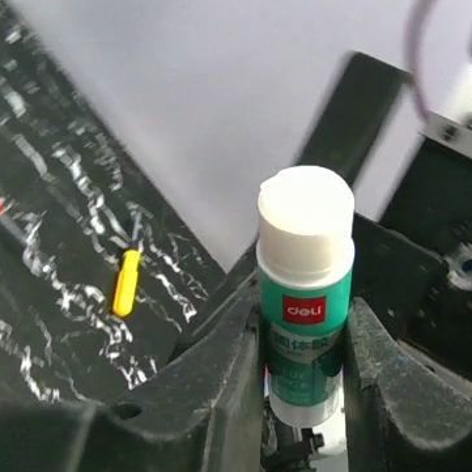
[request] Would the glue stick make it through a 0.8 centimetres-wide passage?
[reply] No
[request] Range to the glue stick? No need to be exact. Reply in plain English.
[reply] Roughly 10 centimetres from the viewpoint.
